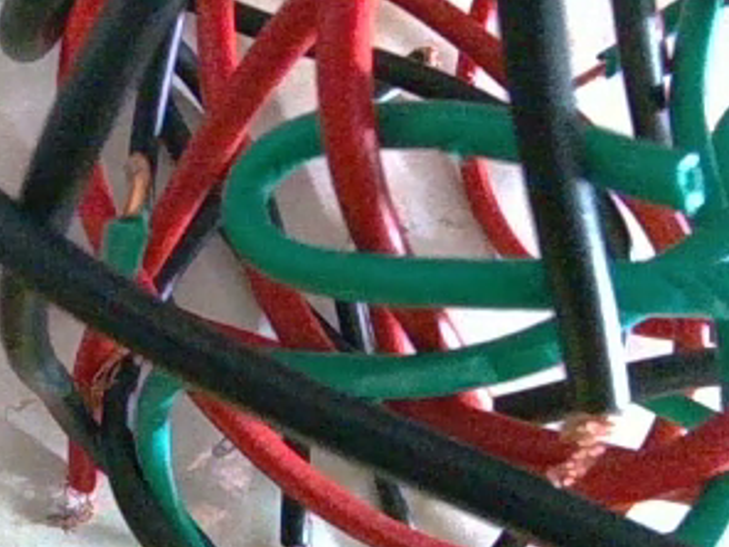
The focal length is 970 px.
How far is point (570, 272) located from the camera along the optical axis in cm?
6.0

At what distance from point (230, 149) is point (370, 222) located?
0.051ft

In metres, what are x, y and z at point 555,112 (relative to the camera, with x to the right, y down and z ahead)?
(0.010, -0.009, 0.057)

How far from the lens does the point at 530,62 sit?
0.056 m

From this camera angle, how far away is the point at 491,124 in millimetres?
66

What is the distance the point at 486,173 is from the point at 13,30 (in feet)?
0.245

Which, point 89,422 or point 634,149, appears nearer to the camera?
point 634,149

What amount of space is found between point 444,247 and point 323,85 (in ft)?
0.226

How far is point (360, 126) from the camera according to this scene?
0.216ft

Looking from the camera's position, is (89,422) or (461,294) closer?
(461,294)

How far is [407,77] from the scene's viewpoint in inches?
4.16

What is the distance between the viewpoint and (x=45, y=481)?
0.324ft

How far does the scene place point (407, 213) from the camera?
0.425ft

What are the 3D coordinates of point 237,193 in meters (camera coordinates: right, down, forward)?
(-0.010, -0.006, 0.073)

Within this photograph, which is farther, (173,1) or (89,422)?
(89,422)

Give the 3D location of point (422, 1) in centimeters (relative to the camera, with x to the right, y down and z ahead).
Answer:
(0.6, -2.8, 10.0)

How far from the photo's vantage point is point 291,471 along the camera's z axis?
85mm

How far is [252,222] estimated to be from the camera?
0.072 metres

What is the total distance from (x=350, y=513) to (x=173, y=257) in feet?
0.109

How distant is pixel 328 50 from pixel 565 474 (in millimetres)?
34

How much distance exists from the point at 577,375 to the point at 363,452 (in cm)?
1.6
